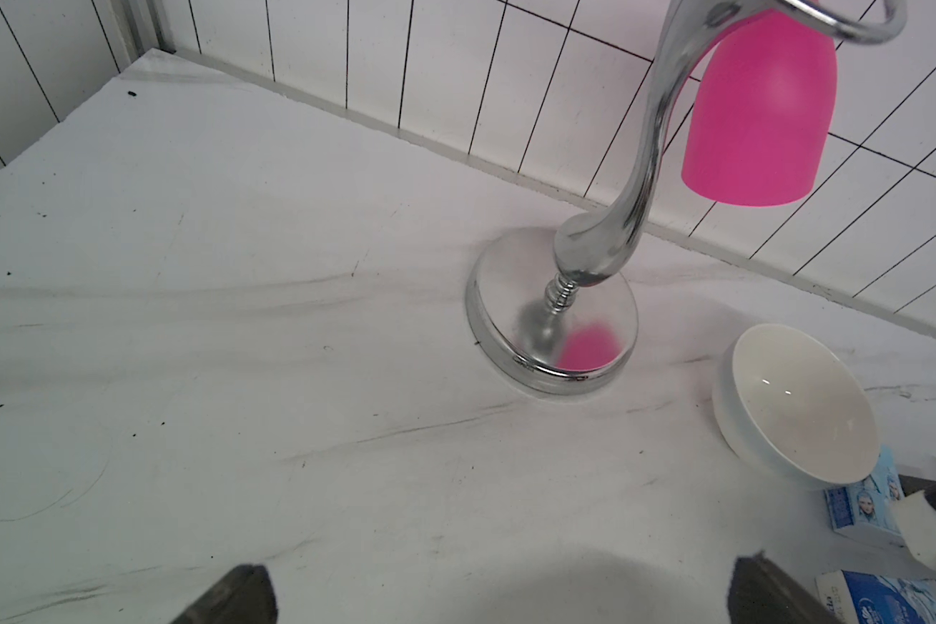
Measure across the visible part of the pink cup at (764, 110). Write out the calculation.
Physical size ~ 7.5 cm
Opposite edges: (697, 92), (828, 129)
Size in the image = sqrt((828 - 697)**2 + (129 - 92)**2) = 136 px
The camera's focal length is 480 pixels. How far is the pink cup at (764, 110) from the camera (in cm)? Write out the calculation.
Depth = focal length * physical size / size in the image = 480 * 7.5 / 136 = 26.5 cm
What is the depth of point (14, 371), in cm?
28.2
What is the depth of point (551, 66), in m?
0.431
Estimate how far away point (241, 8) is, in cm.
44.2
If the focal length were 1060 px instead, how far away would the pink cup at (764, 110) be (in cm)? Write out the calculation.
Depth = focal length * physical size / size in the image = 1060 * 7.5 / 136 = 58.5 cm
